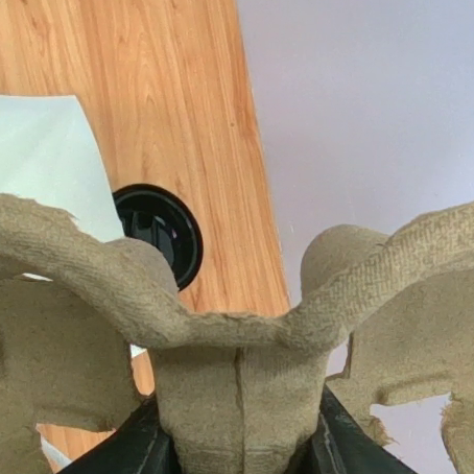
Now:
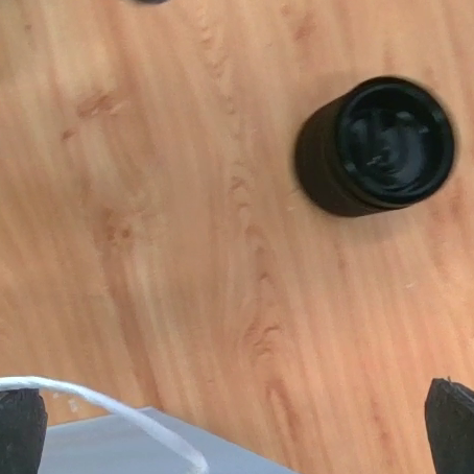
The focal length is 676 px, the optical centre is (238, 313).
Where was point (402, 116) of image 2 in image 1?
[157, 220]
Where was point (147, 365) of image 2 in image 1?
out of view
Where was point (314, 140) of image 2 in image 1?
hidden
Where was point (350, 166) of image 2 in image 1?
hidden
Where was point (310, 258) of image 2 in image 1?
hidden
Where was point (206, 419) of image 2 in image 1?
out of view
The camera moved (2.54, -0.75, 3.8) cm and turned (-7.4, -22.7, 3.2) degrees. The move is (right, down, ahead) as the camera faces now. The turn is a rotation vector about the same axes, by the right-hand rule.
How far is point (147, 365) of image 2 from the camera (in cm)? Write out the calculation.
In image 1: out of view, so can't triangulate
Depth by eye ≈ 48.3 cm
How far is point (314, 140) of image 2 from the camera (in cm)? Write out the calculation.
In image 1: hidden, so can't triangulate
Depth by eye ≈ 48.2 cm
